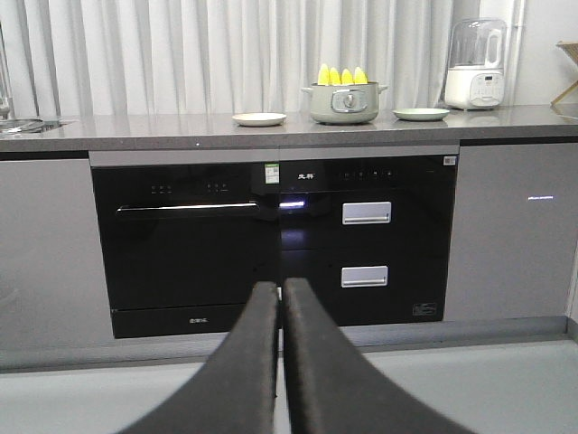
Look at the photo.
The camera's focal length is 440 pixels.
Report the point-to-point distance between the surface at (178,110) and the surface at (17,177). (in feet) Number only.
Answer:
2.6
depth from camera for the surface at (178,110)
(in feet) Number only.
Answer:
6.6
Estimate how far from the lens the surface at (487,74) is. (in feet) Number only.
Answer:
5.8
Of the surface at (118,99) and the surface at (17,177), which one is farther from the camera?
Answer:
surface at (118,99)
